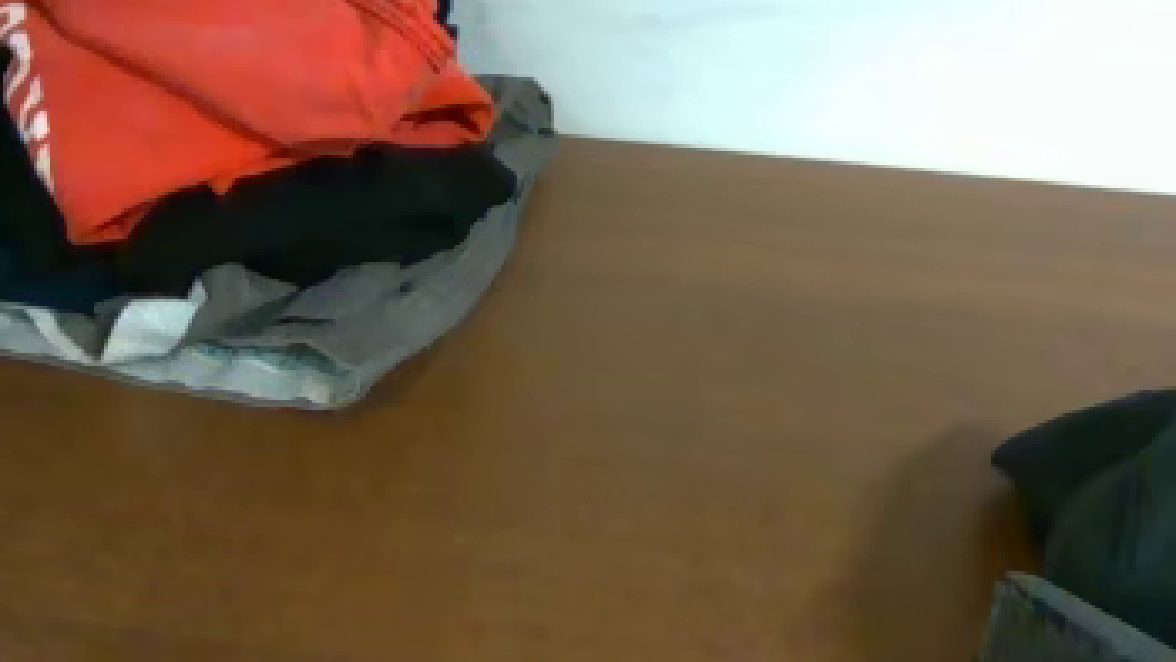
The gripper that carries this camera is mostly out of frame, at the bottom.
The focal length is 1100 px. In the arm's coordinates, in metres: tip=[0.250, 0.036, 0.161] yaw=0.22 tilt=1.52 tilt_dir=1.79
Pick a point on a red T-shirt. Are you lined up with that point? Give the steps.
Red T-shirt: pixel (220, 18)
Where the gripper would land if it went straight down: below the picture
Error right in the picture: about -0.085 m
Error up in the picture: about 0.318 m
Picture right, in the arm's axes = (cos(yaw), sin(yaw)) = (cos(0.22), sin(0.22)) = (0.976, 0.218)
Picture up, in the arm's axes = (-sin(yaw), cos(yaw)) = (-0.218, 0.976)
Move = error right * picture right + error up * picture up = -0.085 * (0.976, 0.218) + 0.318 * (-0.218, 0.976) = (-0.152, 0.292) m
New position = tip + move = (0.250, 0.036) + (-0.152, 0.292) = (0.098, 0.328) m
Length of the move = sqrt((-0.152)^2 + 0.292^2) = 0.329 m
Lined up (within 0.02 m)? 0.329 >= 0.02, so no
